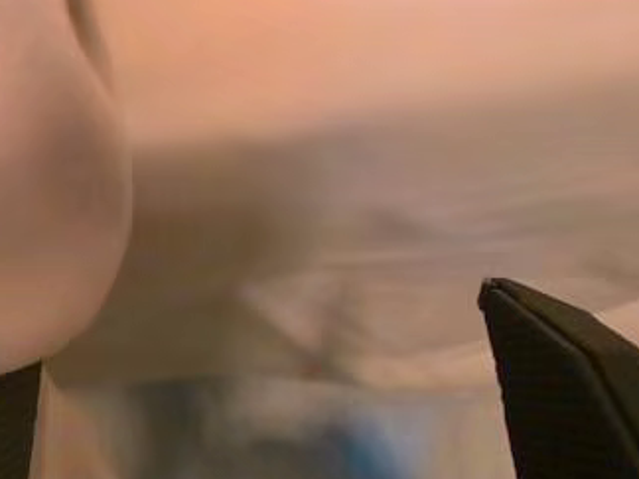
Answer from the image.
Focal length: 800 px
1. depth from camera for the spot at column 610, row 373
Roughly 9.0 centimeters from the viewpoint.
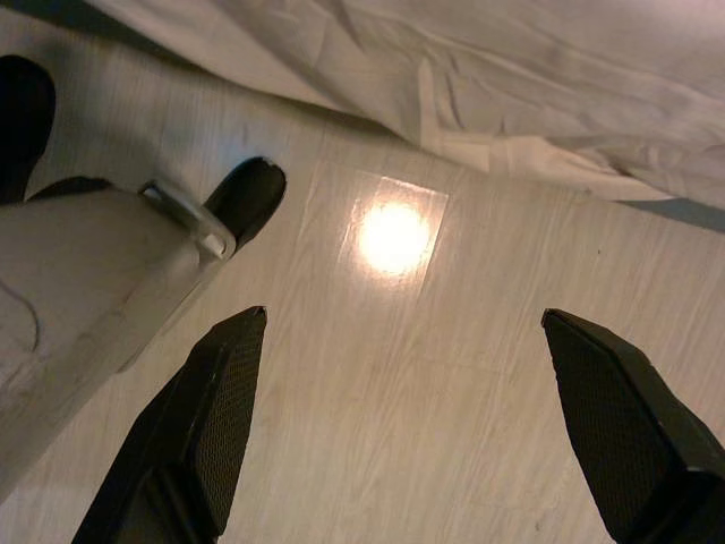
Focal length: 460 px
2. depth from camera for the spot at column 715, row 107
Roughly 23.6 centimeters from the viewpoint.
